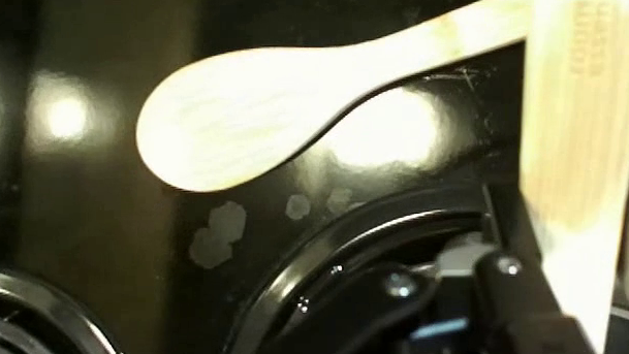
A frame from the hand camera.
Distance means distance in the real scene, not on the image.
How far is point column 309, row 183 to point column 372, row 62? Answer: 61 millimetres
Not the pixel distance, the real one: how far is point column 51, row 8 from point column 497, row 158? Answer: 225 millimetres
What's the front-to-back distance from point column 491, row 264 to point column 446, row 34, relative to the camera? Answer: 196 millimetres
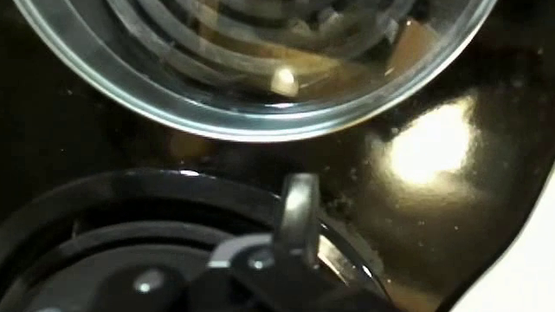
How far is point column 93, row 256 to point column 443, row 172? Answer: 161 millimetres
Not the pixel distance, the real one: how far is point column 12, row 178 from point column 303, row 276? Answer: 243 millimetres
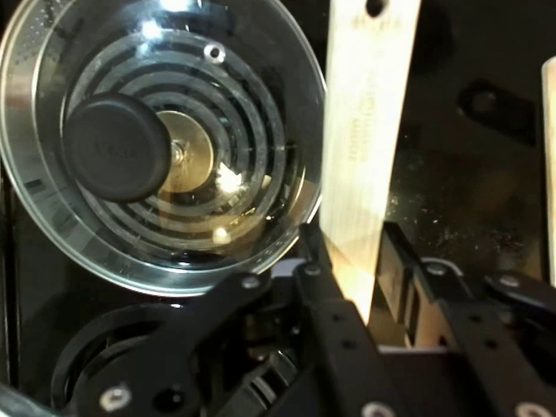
How far is point column 235, row 181 to point column 9, row 109? Answer: 148 millimetres
Not the pixel distance, the real one: how far is point column 495, row 289 from point column 126, row 139? Answer: 165 millimetres
